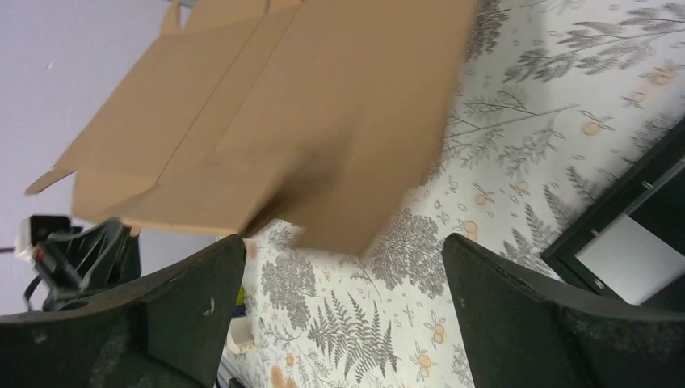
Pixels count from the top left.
Depth check: which is nearer the camera, the point at [140, 368] or the point at [542, 104]?
a) the point at [542, 104] b) the point at [140, 368]
b)
Can you tell how far the point at [604, 160] is from the camera?
a) 119 millimeters b) 215 millimeters
b)
is the camera less than 500 millimeters away from the point at [563, 107]
a) Yes b) No
a)
